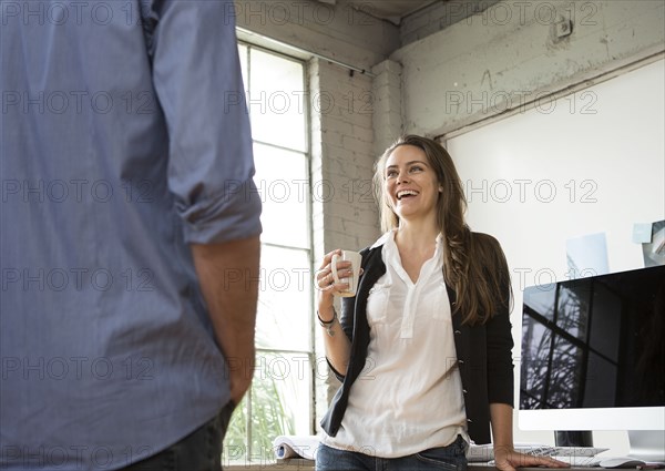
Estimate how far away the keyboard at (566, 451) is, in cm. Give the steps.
Endpoints: (515, 445), (607, 450)
Real span ~ 22.8 cm
Span in the image = sqrt((607 - 515)**2 + (450 - 445)**2) = 92 px
Focal length ~ 880 px
Distance from the camera = focal length * real span / span in the image = 880 * 22.8 / 92 = 218.1 cm
